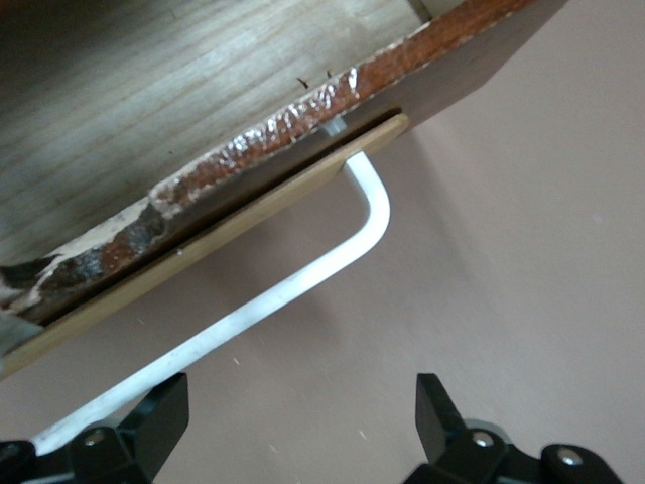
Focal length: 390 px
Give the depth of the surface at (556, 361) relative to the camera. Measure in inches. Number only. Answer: 11.1
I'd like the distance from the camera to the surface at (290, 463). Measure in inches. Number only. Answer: 10.6
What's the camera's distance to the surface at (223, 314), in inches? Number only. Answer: 11.0
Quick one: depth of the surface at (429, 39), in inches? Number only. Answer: 4.5
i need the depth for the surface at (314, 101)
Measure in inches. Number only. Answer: 4.5
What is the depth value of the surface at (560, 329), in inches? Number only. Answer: 11.2
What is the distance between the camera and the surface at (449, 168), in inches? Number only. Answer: 11.6
